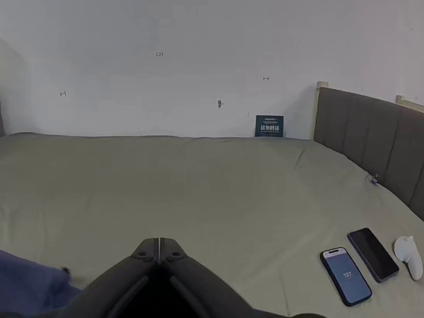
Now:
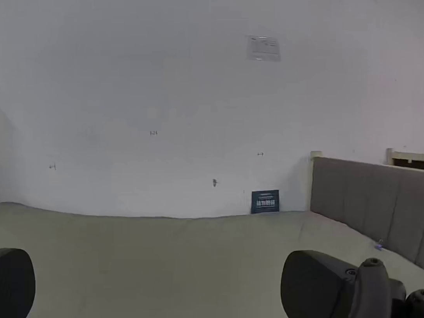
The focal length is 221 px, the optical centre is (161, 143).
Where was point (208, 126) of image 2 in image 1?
[213, 48]
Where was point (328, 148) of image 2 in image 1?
[334, 80]
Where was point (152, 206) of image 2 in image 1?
[158, 126]
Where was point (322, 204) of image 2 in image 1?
[325, 134]
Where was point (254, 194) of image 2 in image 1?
[258, 118]
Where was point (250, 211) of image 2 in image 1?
[253, 134]
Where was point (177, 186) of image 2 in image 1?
[183, 106]
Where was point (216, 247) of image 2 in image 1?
[216, 161]
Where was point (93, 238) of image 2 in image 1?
[101, 154]
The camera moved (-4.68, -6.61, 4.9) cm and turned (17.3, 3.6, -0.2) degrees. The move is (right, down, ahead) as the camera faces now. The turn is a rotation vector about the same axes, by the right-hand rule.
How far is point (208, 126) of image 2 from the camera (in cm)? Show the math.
Match in image 1: (213, 48)
Lens distortion: too large to triangulate
Depth by eye ~ 121.4 cm
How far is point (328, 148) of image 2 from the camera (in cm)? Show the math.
Match in image 1: (334, 80)
Lens distortion: too large to triangulate
Depth by eye ~ 116.1 cm
